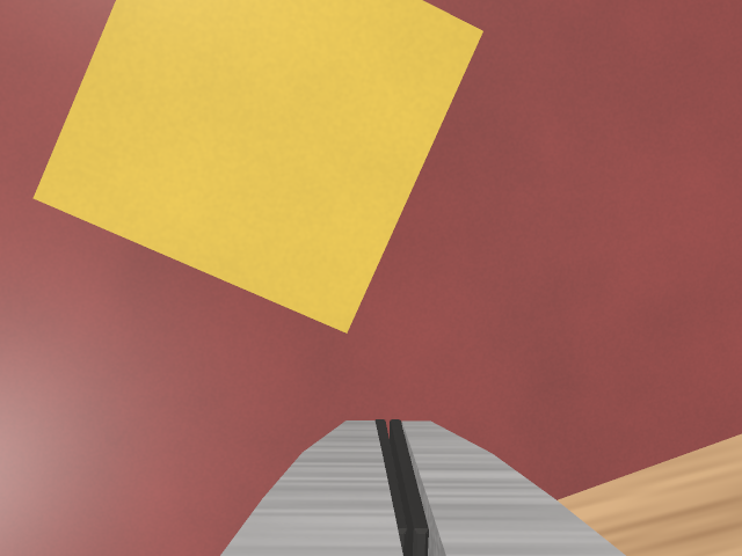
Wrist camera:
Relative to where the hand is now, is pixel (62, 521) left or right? Left
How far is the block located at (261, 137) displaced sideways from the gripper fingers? 0.7 inches to the left
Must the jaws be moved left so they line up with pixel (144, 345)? Yes
